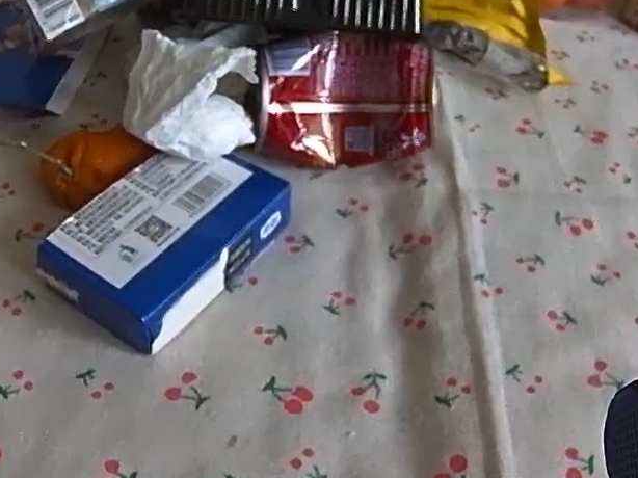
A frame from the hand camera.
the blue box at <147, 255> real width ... 59 millimeters
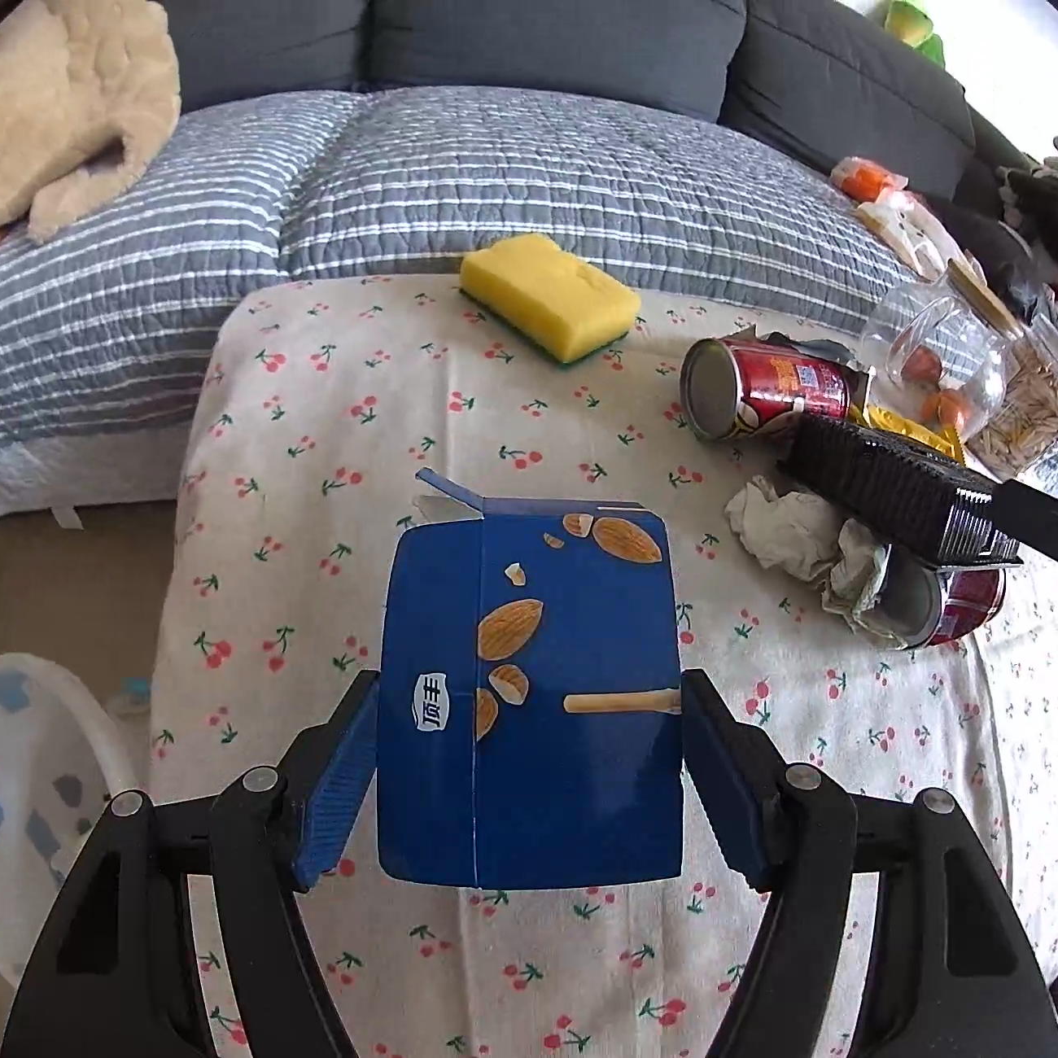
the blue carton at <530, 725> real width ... 67 millimeters
